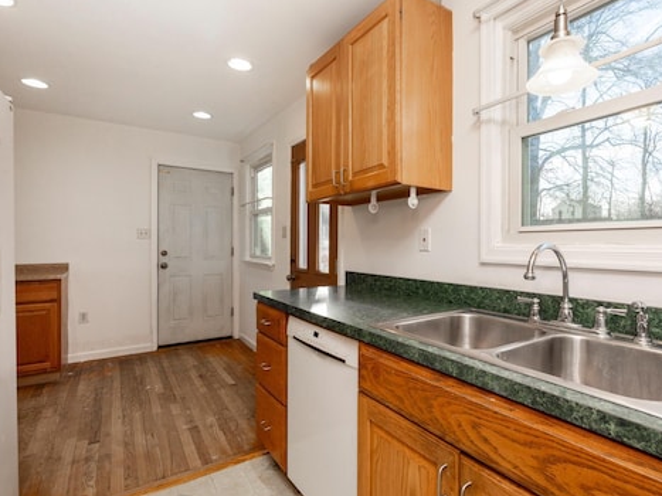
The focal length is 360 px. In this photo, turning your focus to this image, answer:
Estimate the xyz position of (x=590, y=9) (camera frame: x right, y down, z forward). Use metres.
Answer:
(0.94, -0.87, 1.23)

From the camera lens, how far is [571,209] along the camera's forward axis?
4.26ft

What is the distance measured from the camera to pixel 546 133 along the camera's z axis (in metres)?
1.37

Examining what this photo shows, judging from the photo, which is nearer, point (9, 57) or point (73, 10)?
point (73, 10)

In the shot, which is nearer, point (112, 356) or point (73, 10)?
point (73, 10)

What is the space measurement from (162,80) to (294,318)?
2252mm

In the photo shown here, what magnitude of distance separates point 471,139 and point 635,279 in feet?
2.77

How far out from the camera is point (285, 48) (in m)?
2.31

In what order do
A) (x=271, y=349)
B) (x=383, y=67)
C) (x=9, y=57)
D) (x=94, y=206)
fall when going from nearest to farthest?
(x=383, y=67), (x=271, y=349), (x=9, y=57), (x=94, y=206)

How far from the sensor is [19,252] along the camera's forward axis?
359 centimetres

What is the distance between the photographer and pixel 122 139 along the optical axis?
3.95 metres

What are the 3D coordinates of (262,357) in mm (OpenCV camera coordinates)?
(-345, 578, 1963)

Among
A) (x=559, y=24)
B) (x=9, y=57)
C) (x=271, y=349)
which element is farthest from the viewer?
(x=9, y=57)

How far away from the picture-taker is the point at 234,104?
10.8ft

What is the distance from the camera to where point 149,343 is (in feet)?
13.3

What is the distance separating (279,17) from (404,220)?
128 cm

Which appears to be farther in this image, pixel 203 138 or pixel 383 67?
pixel 203 138

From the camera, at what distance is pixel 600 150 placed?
1.21 m

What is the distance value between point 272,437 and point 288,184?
2067mm

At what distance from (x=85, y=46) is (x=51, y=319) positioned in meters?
2.11

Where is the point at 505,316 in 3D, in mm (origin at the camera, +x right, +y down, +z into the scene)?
(675, 263, 1341)

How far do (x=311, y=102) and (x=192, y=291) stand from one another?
2920 millimetres

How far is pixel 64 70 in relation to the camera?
273cm
